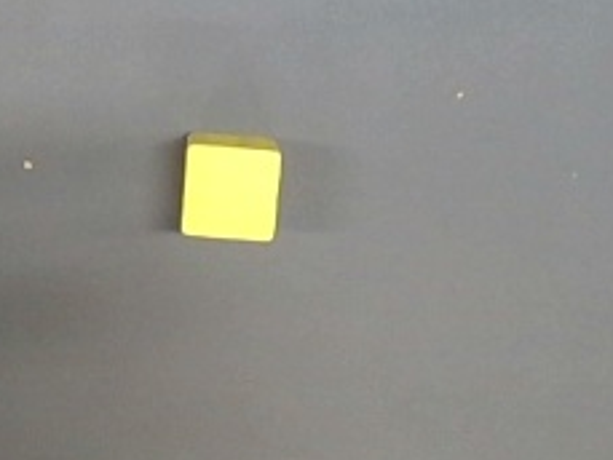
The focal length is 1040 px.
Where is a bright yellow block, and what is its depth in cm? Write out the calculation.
Position in the image: (228, 172)
Opposite edges: (227, 239), (235, 135)
Apparent size = √((235 − 227)² + (239 − 135)²) = 104 px
Physical size ≈ 5.5 cm
Depth = focal length × physical size / apparent size = 1040 × 5.5 / 104 = 55.0 cm
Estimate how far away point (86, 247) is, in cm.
60.0
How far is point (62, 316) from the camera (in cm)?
60.8
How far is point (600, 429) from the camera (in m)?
0.621
